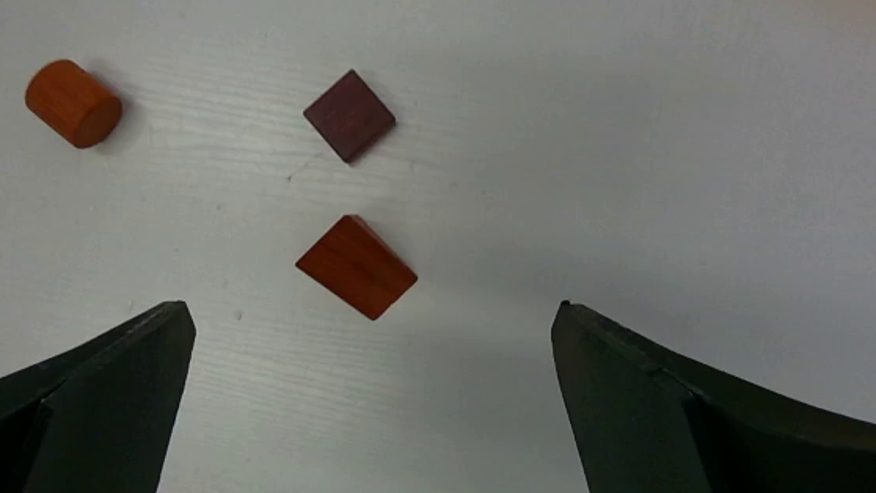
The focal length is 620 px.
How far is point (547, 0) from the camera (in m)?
0.273
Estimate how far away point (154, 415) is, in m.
0.125
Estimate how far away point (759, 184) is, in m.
0.269
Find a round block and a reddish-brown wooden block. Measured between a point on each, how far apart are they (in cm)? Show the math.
Round block: at (65, 94), depth: about 26.3 cm
Reddish-brown wooden block: at (350, 259), depth: about 25.8 cm
Offset in the image plane: about 14.1 cm
Depth offset = 26.3 - 25.8 = 0.5 cm
Total distance = sqrt(offset in the image plane^2 + depth offset^2) = sqrt(14.1^2 + 0.5^2) = 14.1 cm
